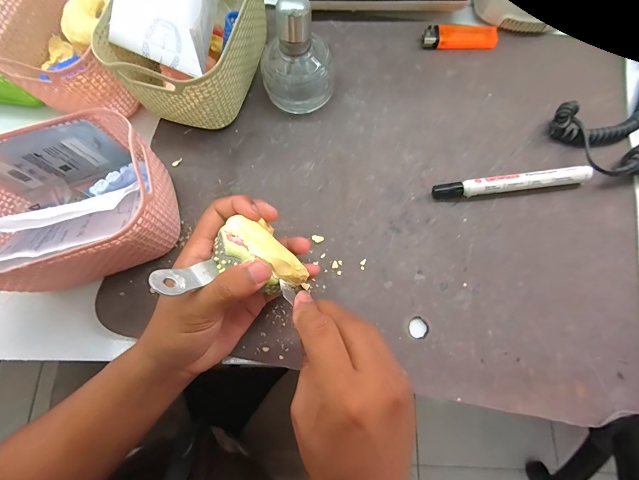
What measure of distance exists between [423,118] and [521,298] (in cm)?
20.1

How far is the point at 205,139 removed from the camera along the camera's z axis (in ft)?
1.099

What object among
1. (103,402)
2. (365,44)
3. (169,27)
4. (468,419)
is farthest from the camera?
(468,419)

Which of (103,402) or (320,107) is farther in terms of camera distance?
(320,107)

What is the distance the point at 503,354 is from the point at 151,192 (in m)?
0.320

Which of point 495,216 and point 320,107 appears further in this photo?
point 320,107

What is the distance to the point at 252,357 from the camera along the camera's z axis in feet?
0.905

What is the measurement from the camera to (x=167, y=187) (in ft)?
0.937

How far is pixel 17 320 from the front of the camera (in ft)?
0.979

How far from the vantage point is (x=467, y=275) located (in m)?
0.289

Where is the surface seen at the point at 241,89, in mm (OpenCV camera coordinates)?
(-79, -153, 319)

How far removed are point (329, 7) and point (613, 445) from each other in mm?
883

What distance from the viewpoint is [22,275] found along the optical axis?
23.0cm

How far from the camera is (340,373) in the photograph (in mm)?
171

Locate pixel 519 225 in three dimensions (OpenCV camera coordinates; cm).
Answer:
(19.1, -1.4, 30.1)

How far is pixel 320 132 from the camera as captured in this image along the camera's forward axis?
0.332 m

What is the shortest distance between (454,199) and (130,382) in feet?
1.045

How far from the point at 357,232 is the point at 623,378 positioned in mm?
252

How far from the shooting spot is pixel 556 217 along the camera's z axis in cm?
30.0

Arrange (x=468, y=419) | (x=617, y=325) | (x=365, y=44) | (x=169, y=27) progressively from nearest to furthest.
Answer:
1. (x=617, y=325)
2. (x=169, y=27)
3. (x=365, y=44)
4. (x=468, y=419)

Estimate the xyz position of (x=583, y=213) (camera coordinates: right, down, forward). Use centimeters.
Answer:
(25.2, -2.5, 30.0)

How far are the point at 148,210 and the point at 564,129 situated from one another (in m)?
0.387

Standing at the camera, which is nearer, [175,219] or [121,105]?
[175,219]
